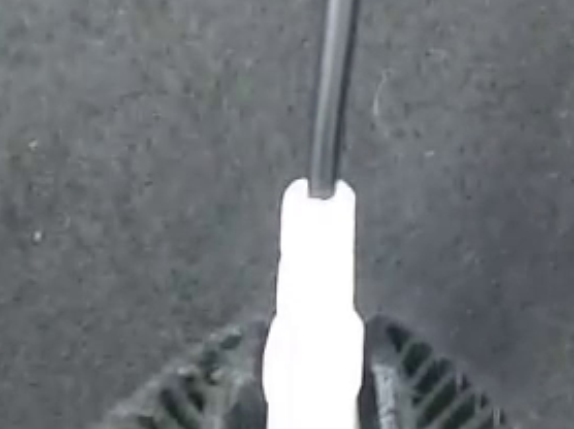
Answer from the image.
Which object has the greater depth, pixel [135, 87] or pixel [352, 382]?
pixel [135, 87]
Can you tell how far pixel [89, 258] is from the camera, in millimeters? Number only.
154
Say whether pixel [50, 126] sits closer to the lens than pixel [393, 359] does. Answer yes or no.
no
